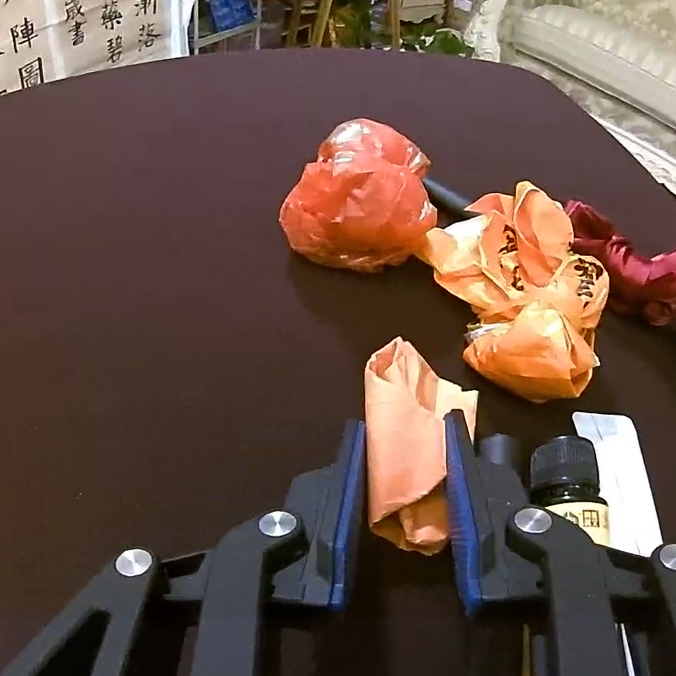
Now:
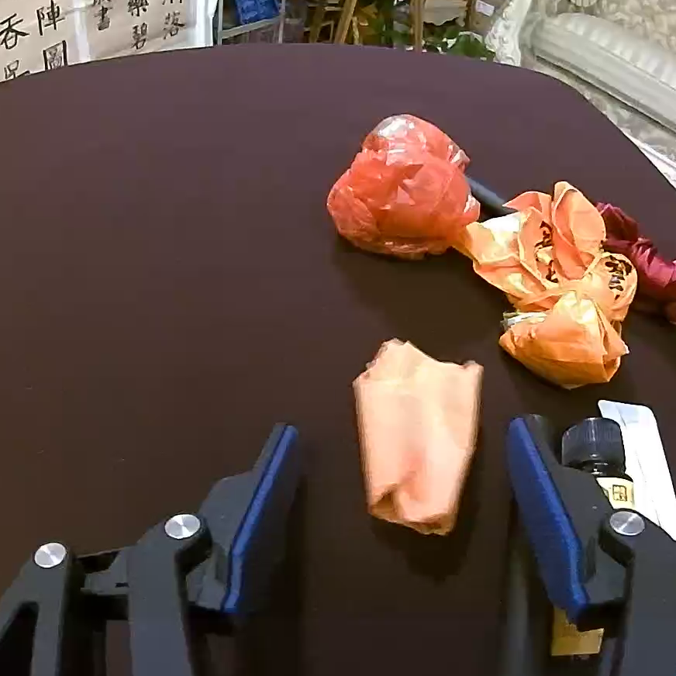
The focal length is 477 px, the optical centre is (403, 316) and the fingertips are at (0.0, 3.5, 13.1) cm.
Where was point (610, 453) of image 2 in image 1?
[582, 474]
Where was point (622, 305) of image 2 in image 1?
[592, 312]
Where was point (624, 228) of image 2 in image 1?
[596, 226]
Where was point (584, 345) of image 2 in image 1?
[548, 359]
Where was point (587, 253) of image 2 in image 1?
[553, 257]
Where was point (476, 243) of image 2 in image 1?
[437, 251]
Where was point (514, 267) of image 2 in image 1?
[476, 276]
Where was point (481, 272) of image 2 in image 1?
[443, 282]
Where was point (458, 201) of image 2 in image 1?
[413, 209]
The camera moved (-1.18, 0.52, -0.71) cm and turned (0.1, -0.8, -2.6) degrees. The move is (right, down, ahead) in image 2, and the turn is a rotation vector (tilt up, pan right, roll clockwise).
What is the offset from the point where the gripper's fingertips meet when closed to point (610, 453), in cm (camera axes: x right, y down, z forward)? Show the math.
Match in image 1: (582, 474)
Lens distortion: too large to triangulate
Estimated depth ≈ 12.2 cm
Right of the camera ≈ 5.9 cm
Down from the camera ≈ 3.9 cm
From the fingertips = (right, down, depth) - fingertips = (5.9, 3.9, 12.2) - (0.0, 3.5, 13.1) = (5.9, 0.4, -0.9) cm
If I closed now, would that point be between the fingertips? no
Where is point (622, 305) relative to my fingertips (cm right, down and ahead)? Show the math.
Match in image 1: (592, 312)
Lens distortion: too large to triangulate
Estimated depth ≈ 14.2 cm
Right of the camera ≈ 7.0 cm
Down from the camera ≈ -0.3 cm
From the fingertips = (right, down, depth) - fingertips = (7.0, -0.3, 14.2) - (0.0, 3.5, 13.1) = (7.0, -3.8, 1.1) cm
If I closed now, would that point be between the fingertips? no
